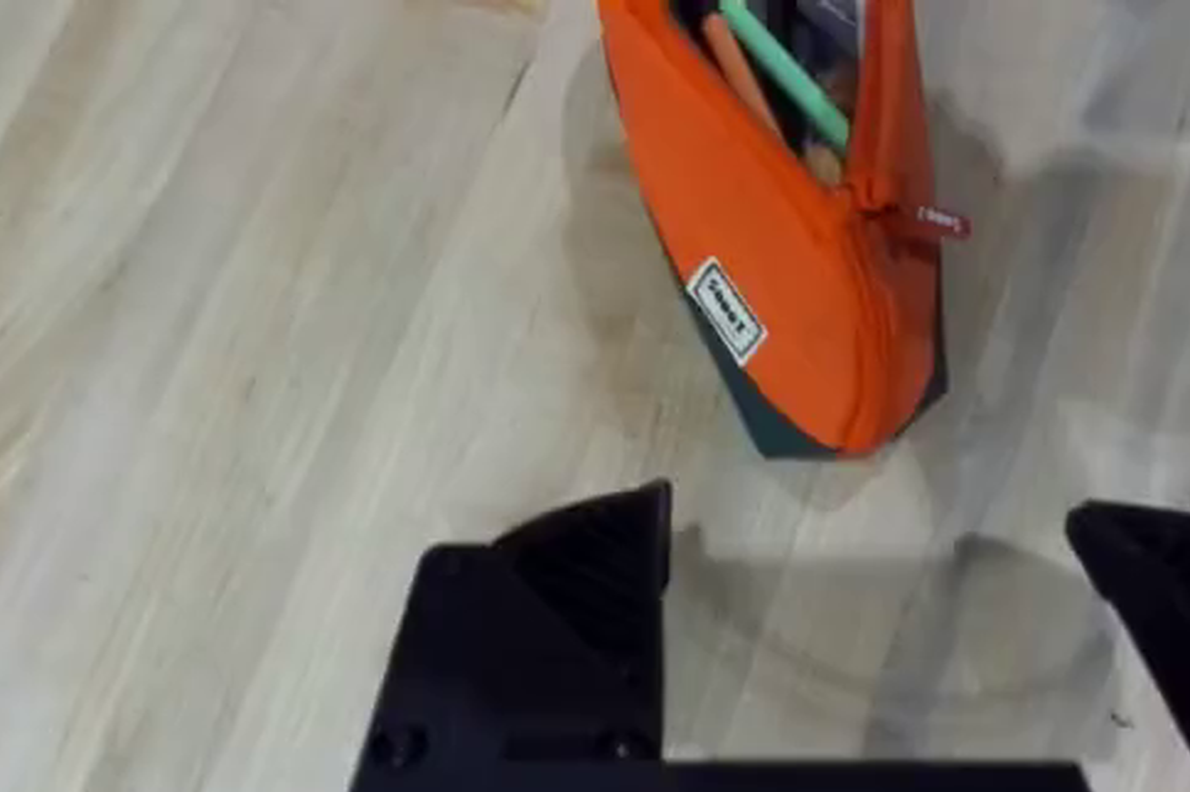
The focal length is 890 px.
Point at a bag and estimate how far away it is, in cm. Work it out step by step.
Pixel: (780, 247)
Edges: (664, 243), (932, 178)
Span in the image = sqrt((932 - 664)^2 + (243 - 178)^2) = 276 px
Actual span: about 9.7 cm
Depth = focal length * actual span / span in the image = 890 * 9.7 / 276 = 31.3 cm
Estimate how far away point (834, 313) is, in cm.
28.5
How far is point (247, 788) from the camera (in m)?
0.347
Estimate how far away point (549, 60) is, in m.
0.401
